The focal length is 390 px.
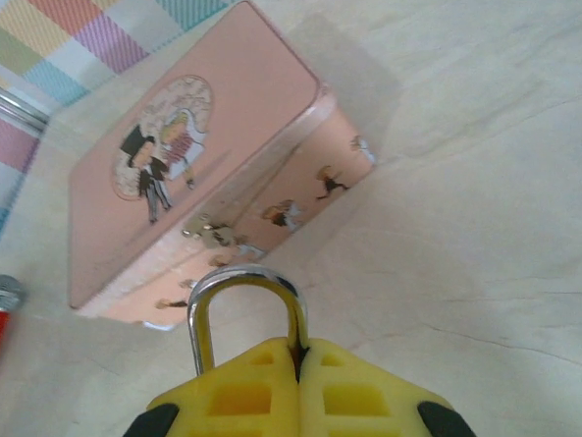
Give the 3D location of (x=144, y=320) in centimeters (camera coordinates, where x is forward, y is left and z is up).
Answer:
(31.4, 11.9, -8.3)

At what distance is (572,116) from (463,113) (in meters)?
0.063

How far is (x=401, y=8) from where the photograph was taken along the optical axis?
344 mm

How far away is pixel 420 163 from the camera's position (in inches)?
10.61

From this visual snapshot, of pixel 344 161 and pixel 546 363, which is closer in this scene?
pixel 546 363

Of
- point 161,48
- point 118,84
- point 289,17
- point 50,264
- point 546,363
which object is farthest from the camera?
point 118,84

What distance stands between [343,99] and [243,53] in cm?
9.5

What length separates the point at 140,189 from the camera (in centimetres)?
29.5

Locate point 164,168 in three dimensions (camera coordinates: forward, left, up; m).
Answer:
(0.289, 0.095, 0.038)

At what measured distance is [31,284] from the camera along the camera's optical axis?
52.0 cm

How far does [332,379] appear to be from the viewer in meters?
0.072

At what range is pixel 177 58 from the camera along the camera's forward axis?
0.559 m

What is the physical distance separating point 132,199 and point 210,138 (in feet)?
0.265

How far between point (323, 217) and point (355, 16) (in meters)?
0.216

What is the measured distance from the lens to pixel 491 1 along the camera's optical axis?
293 millimetres

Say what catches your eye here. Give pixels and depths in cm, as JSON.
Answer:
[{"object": "pink tin", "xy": [179, 146], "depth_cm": 29.0}, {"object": "padlock", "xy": [244, 272], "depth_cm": 8.2}]

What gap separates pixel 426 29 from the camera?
1.039ft

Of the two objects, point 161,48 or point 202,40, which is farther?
point 161,48
